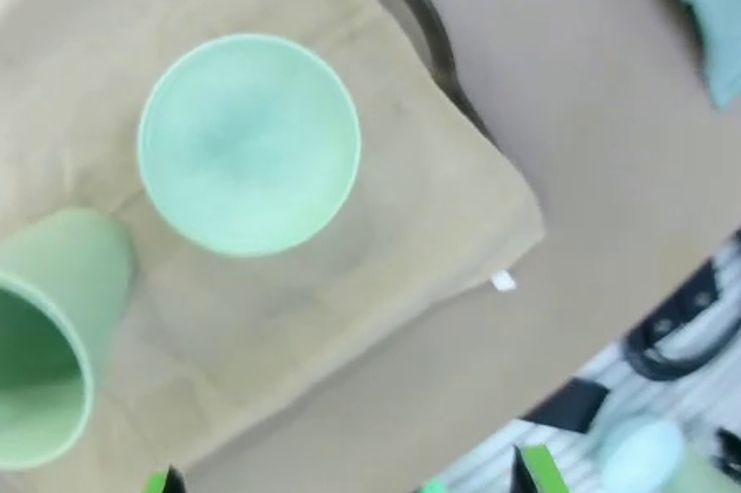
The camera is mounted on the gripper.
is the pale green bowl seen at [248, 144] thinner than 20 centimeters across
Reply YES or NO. YES
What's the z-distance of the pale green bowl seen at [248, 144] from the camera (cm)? approx. 31.8 centimeters
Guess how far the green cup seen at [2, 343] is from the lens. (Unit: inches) approx. 10.9 inches
